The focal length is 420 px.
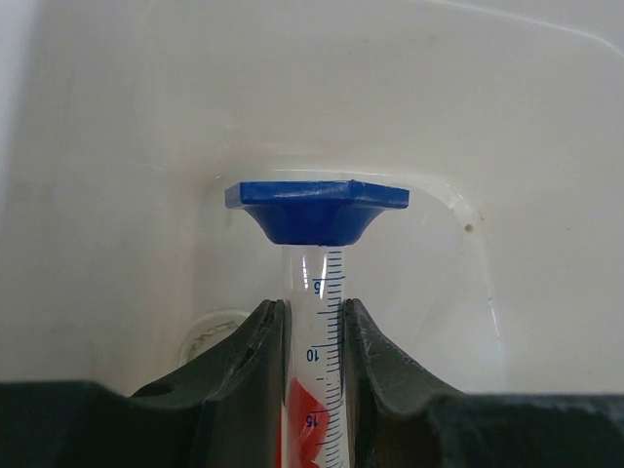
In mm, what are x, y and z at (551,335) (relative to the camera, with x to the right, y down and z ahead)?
(135, 57, 227)

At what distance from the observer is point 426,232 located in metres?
0.28

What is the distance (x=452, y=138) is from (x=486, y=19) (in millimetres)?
84

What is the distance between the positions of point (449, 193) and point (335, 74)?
5.47 inches

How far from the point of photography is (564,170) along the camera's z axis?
21.7cm

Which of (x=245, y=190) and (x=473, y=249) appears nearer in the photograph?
(x=245, y=190)

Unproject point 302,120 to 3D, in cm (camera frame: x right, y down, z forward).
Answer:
(-0.4, -5.8, 21.7)

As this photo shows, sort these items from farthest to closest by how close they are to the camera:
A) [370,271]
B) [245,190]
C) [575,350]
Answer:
[370,271]
[575,350]
[245,190]

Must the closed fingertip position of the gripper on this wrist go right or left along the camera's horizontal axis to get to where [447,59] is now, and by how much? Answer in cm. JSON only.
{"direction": "right", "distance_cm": 5.9}

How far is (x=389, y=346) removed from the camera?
0.10 meters

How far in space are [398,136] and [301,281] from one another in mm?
145

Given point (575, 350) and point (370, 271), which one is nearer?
point (575, 350)

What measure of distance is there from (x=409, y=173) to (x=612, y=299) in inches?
5.44

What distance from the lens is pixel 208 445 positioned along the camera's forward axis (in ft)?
0.16

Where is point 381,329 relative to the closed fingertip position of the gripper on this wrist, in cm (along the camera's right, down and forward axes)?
(4.1, 3.2, 10.1)

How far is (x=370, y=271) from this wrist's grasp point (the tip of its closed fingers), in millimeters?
116

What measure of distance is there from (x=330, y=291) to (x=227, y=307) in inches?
4.82

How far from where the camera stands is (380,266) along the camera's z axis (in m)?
0.26

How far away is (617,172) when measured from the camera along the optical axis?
190 millimetres

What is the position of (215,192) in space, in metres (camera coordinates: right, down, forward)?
(-0.056, -0.024, 0.250)

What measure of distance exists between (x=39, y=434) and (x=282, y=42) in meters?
0.16

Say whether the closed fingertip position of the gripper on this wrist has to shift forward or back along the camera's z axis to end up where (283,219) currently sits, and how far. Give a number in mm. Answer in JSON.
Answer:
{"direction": "back", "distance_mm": 34}

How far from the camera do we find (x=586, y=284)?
0.683ft

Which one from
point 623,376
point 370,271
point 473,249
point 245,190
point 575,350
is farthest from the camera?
point 473,249

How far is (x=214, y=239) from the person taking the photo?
9.58 inches

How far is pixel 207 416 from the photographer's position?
0.05 metres

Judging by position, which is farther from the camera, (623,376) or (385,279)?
(385,279)
